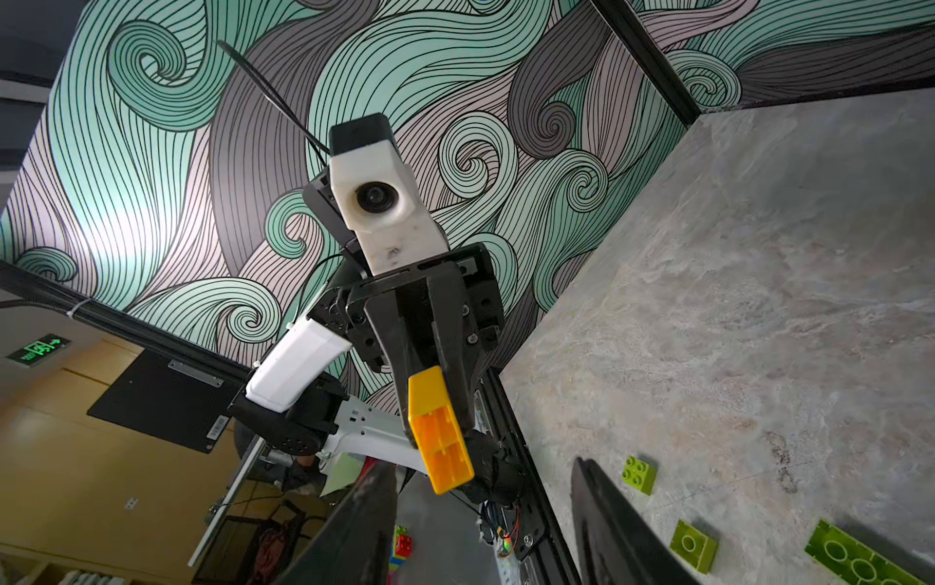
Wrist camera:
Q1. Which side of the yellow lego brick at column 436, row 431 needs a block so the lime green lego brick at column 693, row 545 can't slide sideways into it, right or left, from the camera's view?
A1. right

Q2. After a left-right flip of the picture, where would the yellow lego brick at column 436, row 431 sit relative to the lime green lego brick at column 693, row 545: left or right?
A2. right

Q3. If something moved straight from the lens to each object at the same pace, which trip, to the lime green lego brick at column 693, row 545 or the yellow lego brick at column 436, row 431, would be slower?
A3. the lime green lego brick

